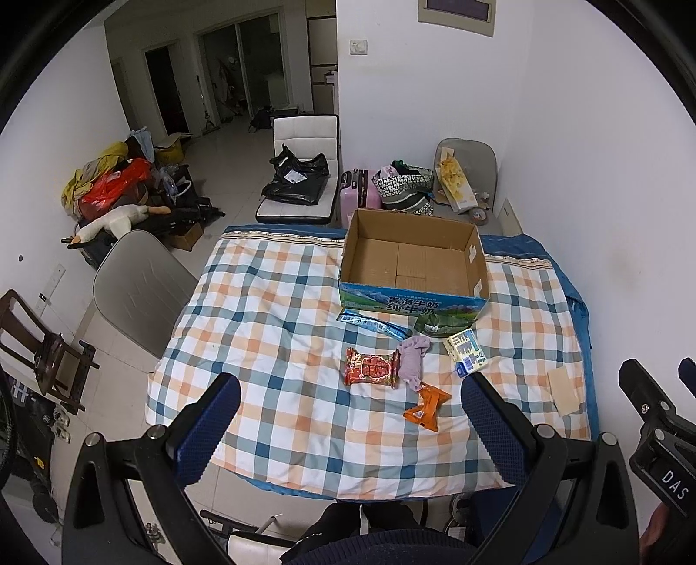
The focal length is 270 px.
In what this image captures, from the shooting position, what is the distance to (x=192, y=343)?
1.888 ft

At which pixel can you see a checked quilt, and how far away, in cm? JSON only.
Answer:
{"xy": [304, 338], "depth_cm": 59.3}

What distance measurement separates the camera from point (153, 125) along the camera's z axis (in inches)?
92.10

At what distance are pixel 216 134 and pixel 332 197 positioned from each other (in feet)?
11.291

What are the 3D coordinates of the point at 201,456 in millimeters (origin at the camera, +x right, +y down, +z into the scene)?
(-54, 57, 72)

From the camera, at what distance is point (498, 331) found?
1.937 ft

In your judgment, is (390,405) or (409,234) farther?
(409,234)

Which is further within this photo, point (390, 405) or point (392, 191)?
point (392, 191)

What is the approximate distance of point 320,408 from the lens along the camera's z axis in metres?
0.503

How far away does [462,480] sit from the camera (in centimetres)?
40.9

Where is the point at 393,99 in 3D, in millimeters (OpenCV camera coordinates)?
(217, -1050, 1138)

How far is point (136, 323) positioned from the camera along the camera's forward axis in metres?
0.687

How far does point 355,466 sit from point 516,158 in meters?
1.506

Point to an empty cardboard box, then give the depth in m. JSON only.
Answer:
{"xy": [413, 265], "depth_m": 0.712}

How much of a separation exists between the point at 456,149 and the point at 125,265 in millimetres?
1638

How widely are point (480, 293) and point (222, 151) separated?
3572 millimetres

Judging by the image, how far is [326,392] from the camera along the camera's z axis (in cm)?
52.4

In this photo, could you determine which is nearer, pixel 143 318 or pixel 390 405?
pixel 390 405

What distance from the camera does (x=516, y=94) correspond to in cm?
91.0

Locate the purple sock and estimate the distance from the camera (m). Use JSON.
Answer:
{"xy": [413, 358], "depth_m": 0.555}
